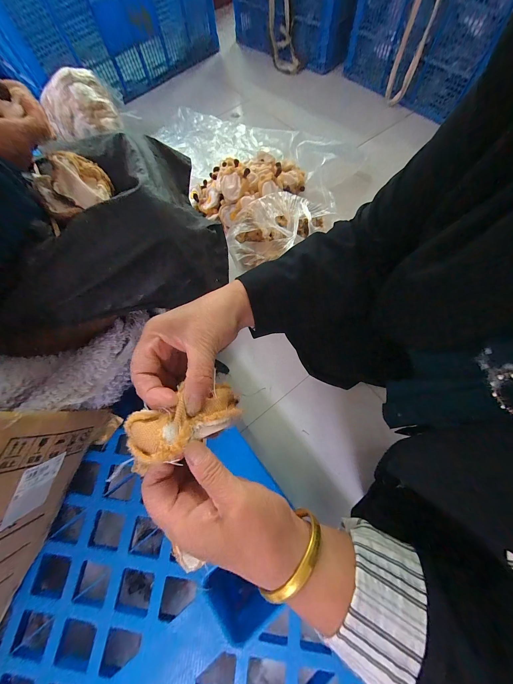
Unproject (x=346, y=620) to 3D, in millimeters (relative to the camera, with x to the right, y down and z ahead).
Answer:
(59, 181, 154)

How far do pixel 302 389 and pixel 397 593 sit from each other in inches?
20.07

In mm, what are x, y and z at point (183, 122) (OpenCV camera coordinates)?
(-318, -951, 1028)

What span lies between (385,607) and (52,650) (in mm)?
592

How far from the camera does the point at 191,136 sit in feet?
3.30

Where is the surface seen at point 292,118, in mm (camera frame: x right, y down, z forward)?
(177, -1108, 1178)

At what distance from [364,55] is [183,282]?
1430 millimetres

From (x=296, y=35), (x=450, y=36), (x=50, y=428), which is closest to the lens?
(x=50, y=428)

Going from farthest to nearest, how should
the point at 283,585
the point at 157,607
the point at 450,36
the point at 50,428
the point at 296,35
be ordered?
the point at 296,35 > the point at 450,36 > the point at 157,607 > the point at 50,428 > the point at 283,585

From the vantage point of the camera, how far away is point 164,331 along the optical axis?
0.653 ft

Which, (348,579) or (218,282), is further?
(218,282)

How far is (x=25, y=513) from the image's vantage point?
36.5 cm

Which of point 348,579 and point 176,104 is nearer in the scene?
point 348,579

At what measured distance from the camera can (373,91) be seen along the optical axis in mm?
1104

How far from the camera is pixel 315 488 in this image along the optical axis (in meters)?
0.57

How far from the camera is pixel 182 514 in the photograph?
162 mm

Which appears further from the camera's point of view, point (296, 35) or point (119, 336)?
point (296, 35)

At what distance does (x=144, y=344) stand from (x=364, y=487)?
0.61 metres

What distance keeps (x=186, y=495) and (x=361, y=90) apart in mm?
1694

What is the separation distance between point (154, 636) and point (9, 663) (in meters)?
0.25

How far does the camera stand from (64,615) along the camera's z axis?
1.364 ft

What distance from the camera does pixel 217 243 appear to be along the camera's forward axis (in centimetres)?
48.5

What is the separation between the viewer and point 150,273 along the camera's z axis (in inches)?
16.23
